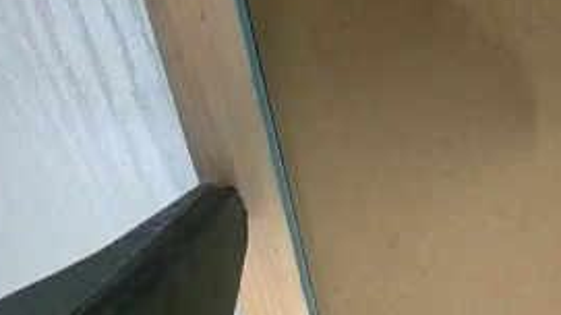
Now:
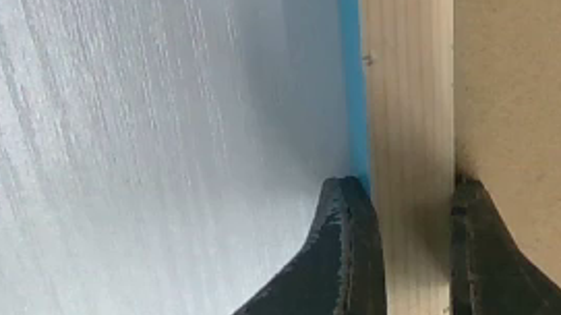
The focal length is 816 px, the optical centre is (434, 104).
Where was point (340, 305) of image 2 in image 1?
on the gripper
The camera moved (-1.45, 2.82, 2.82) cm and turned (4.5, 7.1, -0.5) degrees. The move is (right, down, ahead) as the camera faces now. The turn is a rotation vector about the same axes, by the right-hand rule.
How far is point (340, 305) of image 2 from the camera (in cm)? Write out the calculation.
Match in image 1: it moves with the camera, so can't triangulate
Estimated depth ≈ 8.9 cm
